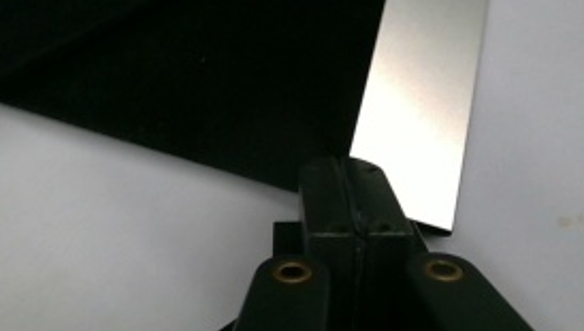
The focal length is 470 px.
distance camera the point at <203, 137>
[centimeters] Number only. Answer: 11.1
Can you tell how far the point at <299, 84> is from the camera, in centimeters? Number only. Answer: 9.7
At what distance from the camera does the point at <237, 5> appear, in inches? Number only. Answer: 3.9
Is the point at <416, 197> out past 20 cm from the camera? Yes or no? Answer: no
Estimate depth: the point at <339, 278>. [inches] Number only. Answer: 3.0
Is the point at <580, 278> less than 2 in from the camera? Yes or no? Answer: no
